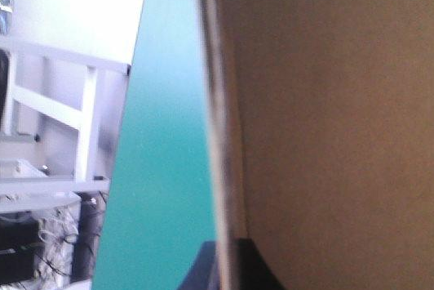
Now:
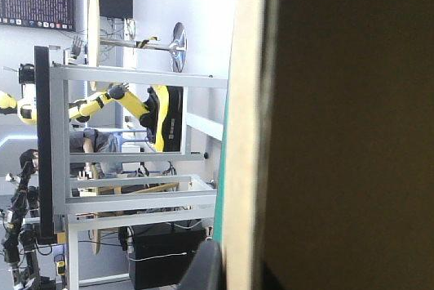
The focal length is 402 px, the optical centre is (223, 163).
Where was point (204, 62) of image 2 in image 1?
[38, 30]
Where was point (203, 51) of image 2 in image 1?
[37, 17]
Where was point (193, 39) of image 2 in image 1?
[23, 0]
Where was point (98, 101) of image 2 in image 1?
out of view
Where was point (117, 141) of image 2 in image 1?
out of view
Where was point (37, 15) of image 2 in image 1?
out of view
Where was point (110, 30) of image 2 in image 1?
out of view
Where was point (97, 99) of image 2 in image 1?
out of view
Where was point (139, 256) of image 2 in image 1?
out of view
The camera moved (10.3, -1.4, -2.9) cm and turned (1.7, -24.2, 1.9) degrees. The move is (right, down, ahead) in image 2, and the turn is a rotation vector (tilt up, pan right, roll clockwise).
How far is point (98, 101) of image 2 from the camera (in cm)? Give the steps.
Match in image 1: out of view, so can't triangulate
Estimated depth ~ 331.7 cm
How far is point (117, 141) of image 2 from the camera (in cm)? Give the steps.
Match in image 1: out of view, so can't triangulate
Estimated depth ~ 372.4 cm
